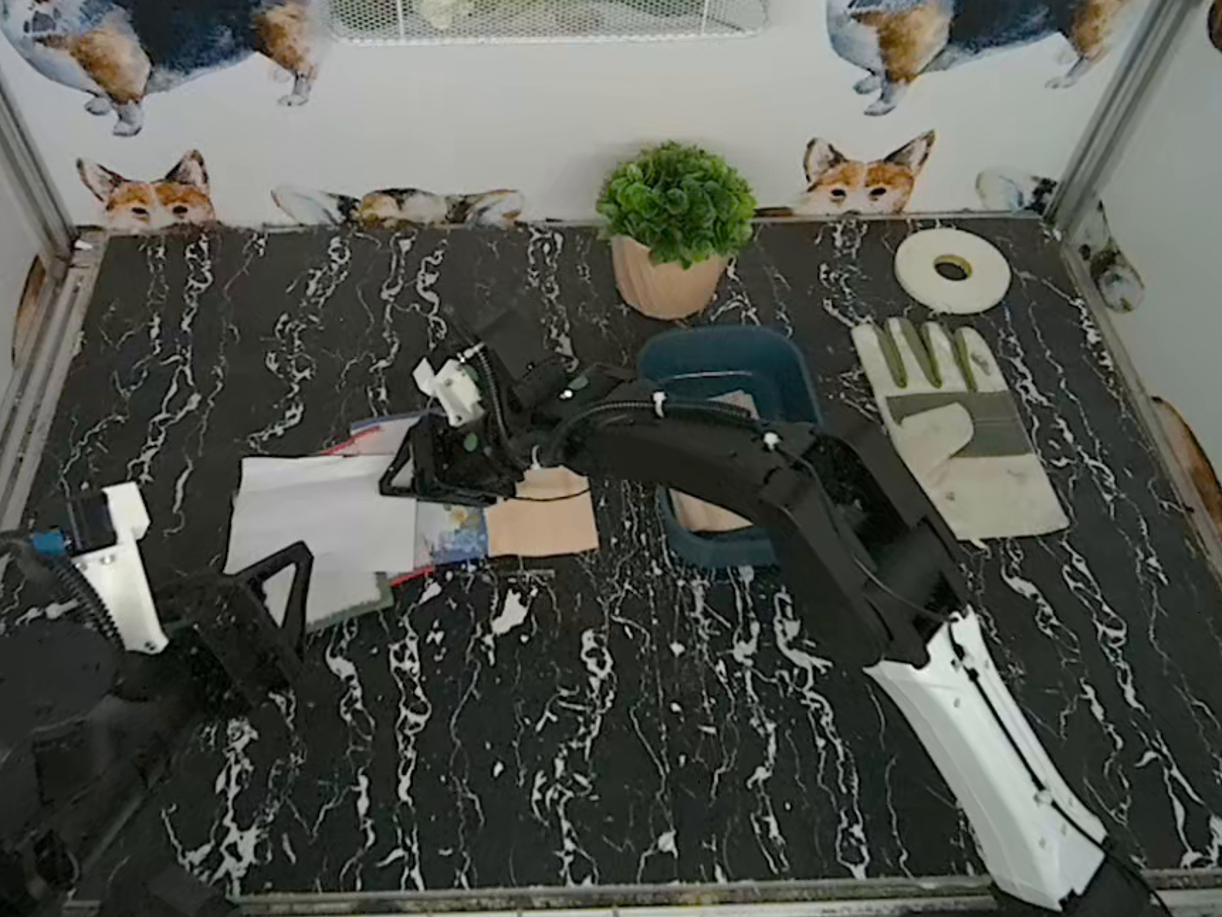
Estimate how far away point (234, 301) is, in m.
1.178
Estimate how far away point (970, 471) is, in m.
1.023
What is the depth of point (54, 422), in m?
1.073
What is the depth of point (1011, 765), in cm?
64.0
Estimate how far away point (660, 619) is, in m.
0.931
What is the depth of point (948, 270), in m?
1.190
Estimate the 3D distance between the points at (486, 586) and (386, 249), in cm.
44.0
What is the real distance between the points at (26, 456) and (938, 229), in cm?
102.9
